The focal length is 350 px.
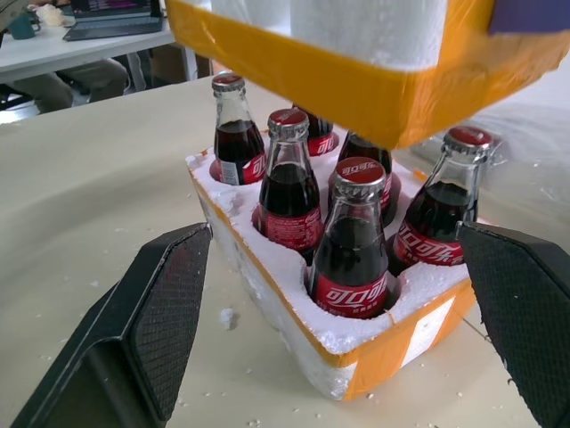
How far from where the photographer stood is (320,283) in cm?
22.2

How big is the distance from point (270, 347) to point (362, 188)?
0.175 meters

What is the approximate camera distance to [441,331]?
268 mm

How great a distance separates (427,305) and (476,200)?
0.077m

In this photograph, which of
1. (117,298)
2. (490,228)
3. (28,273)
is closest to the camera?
(117,298)

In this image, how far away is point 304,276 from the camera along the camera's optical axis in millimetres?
240

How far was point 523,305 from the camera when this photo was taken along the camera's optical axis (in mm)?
72

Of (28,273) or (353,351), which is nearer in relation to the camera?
(353,351)

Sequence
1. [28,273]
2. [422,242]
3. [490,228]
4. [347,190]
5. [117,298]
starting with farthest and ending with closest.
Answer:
[28,273] > [422,242] > [347,190] > [490,228] > [117,298]

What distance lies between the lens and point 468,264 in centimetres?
9.4

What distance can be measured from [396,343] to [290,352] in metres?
0.090

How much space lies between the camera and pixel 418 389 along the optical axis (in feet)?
0.852

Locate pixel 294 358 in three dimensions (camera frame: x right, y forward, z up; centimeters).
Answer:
(1.0, 27.7, -11.5)

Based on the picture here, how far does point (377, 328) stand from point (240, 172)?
18.3cm

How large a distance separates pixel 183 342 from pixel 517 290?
73 millimetres

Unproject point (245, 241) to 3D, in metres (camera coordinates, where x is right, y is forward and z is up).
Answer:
(-0.028, 0.267, -0.021)

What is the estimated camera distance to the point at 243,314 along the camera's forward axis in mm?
318

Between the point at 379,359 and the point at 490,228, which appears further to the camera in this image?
the point at 379,359

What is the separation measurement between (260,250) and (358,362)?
10.0 centimetres

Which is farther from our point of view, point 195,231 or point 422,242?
point 422,242

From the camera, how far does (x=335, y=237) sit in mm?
204

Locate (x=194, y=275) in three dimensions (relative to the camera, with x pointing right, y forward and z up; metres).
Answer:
(-0.022, 0.087, -0.015)

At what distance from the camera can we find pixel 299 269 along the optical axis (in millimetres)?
242
